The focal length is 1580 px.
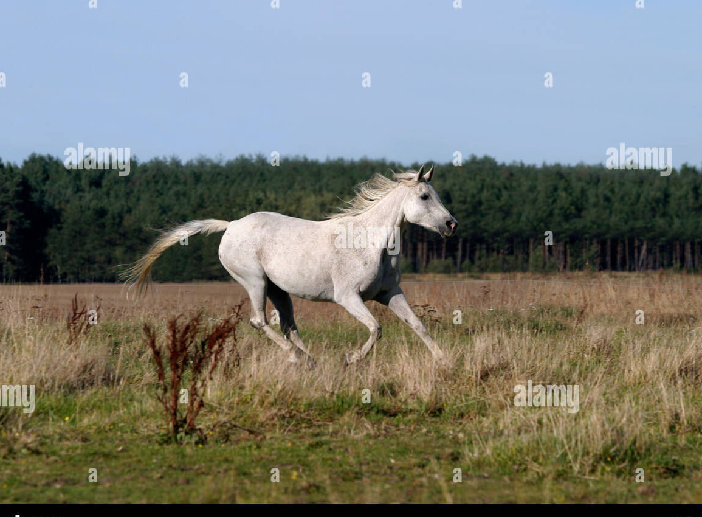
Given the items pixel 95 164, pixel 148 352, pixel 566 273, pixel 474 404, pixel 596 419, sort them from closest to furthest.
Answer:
pixel 596 419
pixel 474 404
pixel 148 352
pixel 95 164
pixel 566 273

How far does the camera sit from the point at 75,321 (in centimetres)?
1861

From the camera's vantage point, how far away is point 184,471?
1028 centimetres

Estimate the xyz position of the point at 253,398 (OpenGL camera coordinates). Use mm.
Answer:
(-815, -1174, -13253)

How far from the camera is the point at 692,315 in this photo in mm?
28434

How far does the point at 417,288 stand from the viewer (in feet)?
141

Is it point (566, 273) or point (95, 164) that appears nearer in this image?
point (95, 164)

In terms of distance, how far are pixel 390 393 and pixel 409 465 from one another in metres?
4.04

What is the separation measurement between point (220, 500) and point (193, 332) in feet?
14.6

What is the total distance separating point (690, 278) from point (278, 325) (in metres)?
27.0

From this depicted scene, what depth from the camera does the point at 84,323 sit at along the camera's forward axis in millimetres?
19828

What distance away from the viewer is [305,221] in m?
19.0

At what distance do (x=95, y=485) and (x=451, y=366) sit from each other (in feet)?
20.7

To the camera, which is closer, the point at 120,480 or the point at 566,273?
the point at 120,480

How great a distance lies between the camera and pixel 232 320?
75.7 ft

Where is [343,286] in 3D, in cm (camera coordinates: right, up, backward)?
(-8, -30, -1711)

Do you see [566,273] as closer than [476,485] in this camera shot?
No

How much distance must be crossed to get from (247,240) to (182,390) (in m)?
3.96

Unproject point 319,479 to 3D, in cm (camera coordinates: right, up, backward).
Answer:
(-20, -138, -990)

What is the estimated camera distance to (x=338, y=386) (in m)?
14.3

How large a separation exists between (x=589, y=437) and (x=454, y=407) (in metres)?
3.06

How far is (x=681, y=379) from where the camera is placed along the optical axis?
15992 millimetres

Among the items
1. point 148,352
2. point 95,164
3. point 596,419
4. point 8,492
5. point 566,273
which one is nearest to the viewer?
point 8,492
